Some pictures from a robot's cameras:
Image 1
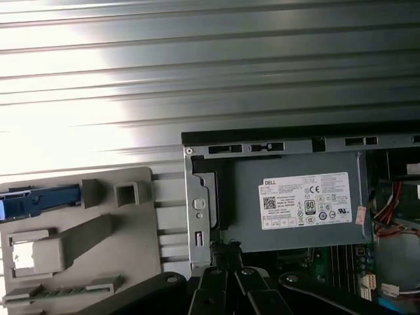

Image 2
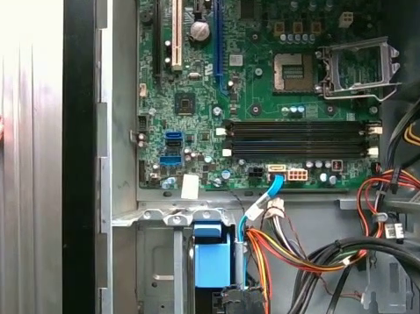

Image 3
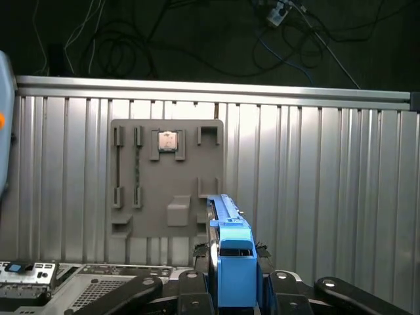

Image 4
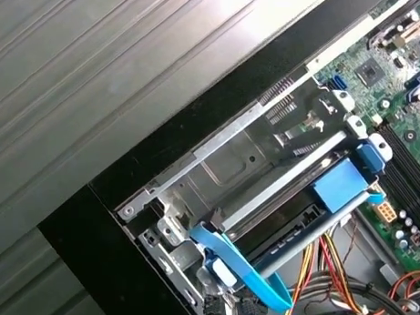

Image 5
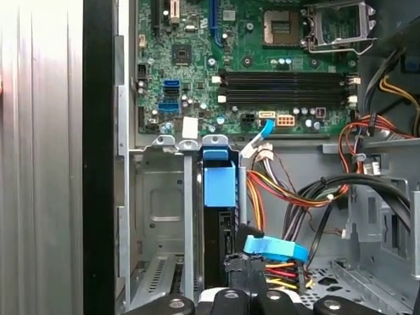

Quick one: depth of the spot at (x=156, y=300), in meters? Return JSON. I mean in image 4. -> {"answer_m": 0.181}
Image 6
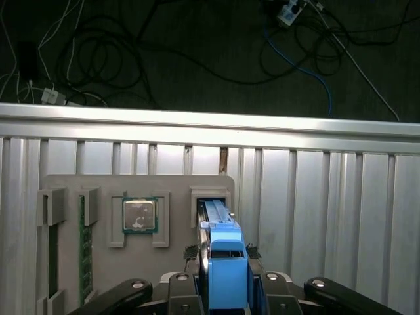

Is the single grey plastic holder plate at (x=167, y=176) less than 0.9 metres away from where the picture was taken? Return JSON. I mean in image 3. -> {"answer": true}
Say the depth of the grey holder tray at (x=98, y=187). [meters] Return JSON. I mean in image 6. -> {"answer_m": 0.275}
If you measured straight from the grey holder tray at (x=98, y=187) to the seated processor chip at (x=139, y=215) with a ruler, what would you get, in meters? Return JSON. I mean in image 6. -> {"answer_m": 0.054}
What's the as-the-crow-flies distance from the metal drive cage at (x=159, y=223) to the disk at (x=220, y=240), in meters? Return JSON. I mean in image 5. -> {"answer_m": 0.164}
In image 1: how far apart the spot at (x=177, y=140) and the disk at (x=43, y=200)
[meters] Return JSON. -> {"answer_m": 0.182}
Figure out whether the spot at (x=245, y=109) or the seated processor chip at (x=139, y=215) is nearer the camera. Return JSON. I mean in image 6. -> {"answer": "seated processor chip at (x=139, y=215)"}
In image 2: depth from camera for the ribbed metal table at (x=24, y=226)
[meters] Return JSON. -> {"answer_m": 0.376}
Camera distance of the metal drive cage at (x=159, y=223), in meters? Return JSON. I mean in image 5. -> {"answer_m": 0.381}
